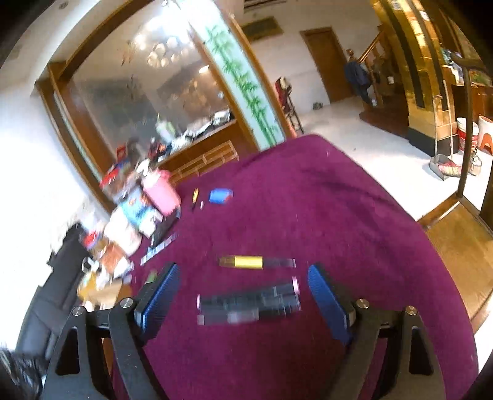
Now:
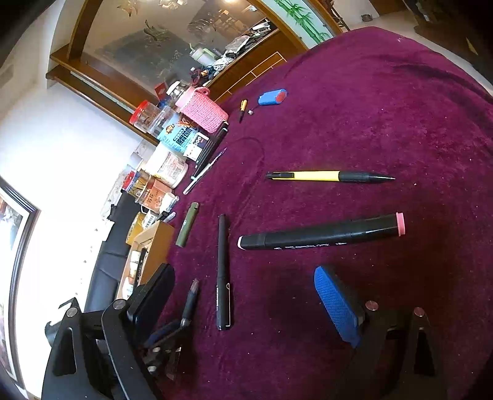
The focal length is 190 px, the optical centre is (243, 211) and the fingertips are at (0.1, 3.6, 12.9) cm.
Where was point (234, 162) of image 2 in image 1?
[187, 247]
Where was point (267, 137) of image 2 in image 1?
[214, 229]
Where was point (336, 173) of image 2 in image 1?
[261, 262]
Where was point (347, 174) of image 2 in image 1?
[268, 263]
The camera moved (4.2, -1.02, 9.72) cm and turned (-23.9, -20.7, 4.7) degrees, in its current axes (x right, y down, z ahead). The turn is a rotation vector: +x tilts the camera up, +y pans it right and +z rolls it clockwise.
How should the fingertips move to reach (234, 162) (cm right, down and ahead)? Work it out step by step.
In image 1: (187, 247)
Lens distortion: too large to triangulate
Estimated depth ≈ 31.1 cm
Right of the camera ≈ -1.4 cm
Down from the camera ≈ -8.3 cm
From the fingertips = (right, down, depth) - fingertips = (-1.4, -8.3, 31.1) - (0.1, 3.6, 12.9) = (-1.5, -11.9, 18.2) cm
Between the fingers? no
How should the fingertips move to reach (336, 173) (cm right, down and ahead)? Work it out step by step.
In image 1: (261, 262)
Lens distortion: too large to triangulate
Estimated depth ≈ 14.4 cm
Right of the camera ≈ 7.9 cm
Down from the camera ≈ -3.2 cm
From the fingertips = (right, down, depth) - fingertips = (7.9, -3.2, 14.4) - (0.1, 3.6, 12.9) = (7.8, -6.8, 1.5) cm
Between the fingers? no
